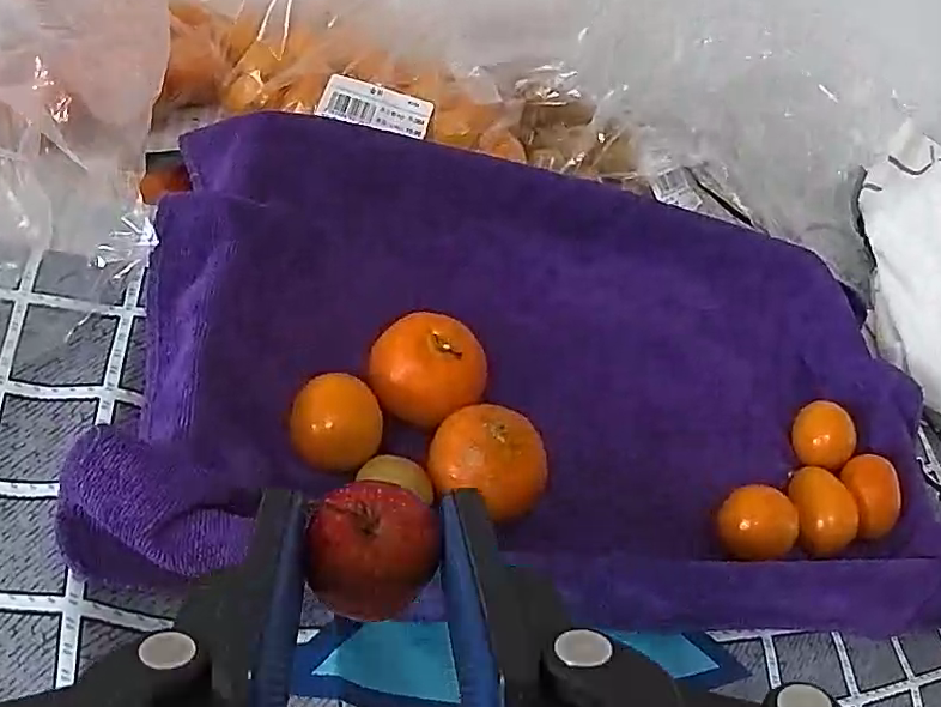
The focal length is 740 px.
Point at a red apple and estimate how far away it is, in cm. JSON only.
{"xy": [371, 547], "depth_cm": 10.9}
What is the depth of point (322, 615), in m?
0.22
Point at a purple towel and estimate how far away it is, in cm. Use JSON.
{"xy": [563, 281], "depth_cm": 35.2}
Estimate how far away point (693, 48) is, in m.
0.40
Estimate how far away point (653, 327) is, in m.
0.35
